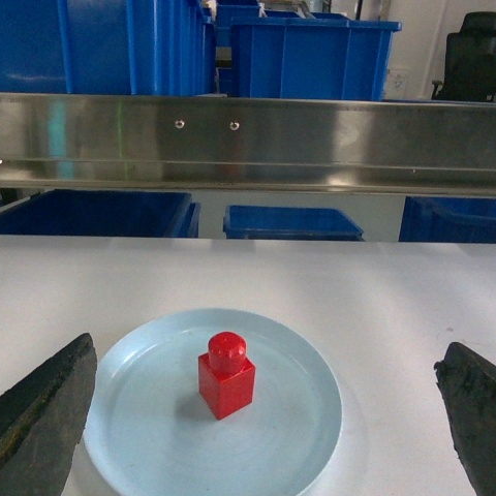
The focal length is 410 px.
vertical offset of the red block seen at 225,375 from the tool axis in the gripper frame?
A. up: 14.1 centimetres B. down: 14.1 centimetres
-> B
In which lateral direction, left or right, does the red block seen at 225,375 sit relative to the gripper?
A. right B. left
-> B
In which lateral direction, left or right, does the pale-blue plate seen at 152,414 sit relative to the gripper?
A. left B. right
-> A
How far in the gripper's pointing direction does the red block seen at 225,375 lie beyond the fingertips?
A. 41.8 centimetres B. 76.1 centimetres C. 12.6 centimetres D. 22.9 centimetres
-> C
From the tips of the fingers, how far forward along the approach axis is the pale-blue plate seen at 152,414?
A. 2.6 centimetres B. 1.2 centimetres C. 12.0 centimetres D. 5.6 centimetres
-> C
